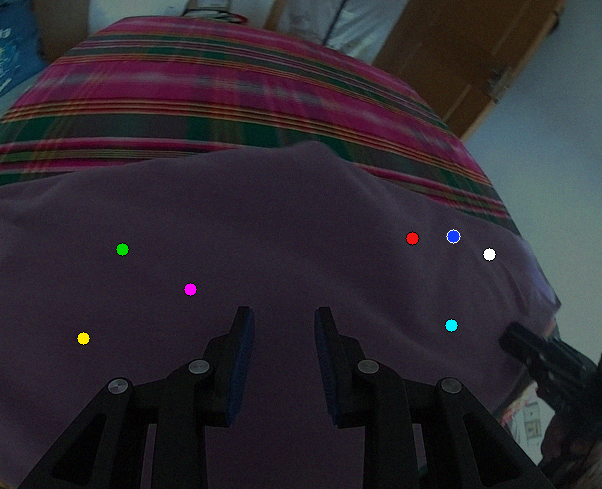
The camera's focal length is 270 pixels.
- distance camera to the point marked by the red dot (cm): 19.0
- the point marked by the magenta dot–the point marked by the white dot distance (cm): 28.4
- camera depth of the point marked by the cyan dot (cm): 16.8
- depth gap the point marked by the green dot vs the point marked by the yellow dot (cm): 2.6
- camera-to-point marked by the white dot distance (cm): 24.3
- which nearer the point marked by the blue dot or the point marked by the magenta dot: point marked by the magenta dot
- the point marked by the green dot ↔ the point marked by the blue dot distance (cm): 25.3
